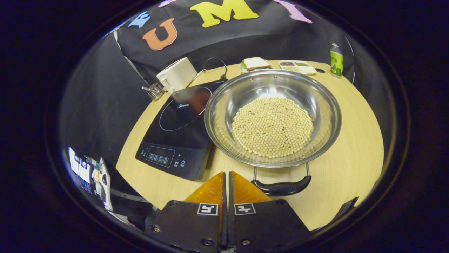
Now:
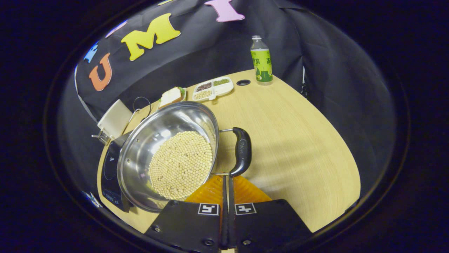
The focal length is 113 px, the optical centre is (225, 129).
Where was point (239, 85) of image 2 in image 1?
[317, 71]
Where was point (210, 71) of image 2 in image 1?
[283, 54]
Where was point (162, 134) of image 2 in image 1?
[269, 88]
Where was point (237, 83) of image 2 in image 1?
[315, 69]
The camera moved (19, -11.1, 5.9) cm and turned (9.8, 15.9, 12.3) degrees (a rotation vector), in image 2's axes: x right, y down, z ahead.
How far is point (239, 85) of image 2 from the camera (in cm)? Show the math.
Same point in image 1: (317, 71)
Lens distortion: too large to triangulate
Depth by eye ≈ 38.6 cm
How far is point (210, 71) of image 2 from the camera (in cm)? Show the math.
Same point in image 1: (283, 54)
Lens distortion: too large to triangulate
Depth by eye ≈ 58.7 cm
